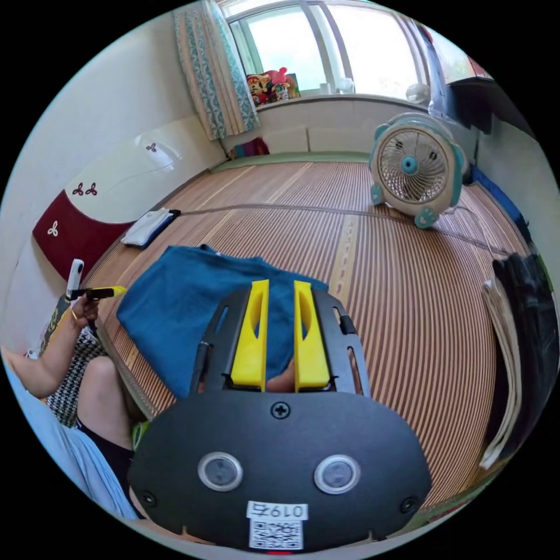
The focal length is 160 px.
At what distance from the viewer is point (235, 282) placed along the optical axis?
1.932ft

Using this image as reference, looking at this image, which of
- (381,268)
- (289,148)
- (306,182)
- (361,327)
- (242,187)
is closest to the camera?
(361,327)

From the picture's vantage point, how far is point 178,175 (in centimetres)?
173.1

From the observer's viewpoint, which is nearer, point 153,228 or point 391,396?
point 391,396

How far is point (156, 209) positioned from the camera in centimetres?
155.5

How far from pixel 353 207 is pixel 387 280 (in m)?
0.52

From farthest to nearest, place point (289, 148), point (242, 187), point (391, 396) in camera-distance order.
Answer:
point (289, 148) > point (242, 187) > point (391, 396)

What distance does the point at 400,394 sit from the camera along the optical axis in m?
0.28

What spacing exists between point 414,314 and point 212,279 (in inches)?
28.41

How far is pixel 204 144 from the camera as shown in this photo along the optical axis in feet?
6.26

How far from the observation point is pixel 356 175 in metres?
1.11

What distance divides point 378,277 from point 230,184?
166.3cm

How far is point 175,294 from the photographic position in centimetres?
62.1

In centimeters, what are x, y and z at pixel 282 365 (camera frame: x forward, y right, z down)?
(38.6, 0.2, 20.8)

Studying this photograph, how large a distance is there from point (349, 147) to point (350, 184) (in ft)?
4.37

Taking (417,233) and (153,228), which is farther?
(153,228)

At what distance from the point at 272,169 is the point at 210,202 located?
77.6cm

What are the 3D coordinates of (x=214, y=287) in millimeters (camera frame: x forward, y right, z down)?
(593, -255, 16)

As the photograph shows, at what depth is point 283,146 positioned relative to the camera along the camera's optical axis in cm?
194.6

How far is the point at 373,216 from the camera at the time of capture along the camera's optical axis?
0.71 metres

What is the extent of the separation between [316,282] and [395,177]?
2.310ft

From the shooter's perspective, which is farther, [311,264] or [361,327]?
[311,264]

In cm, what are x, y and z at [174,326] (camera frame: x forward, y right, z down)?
(53.1, -40.8, 16.5)
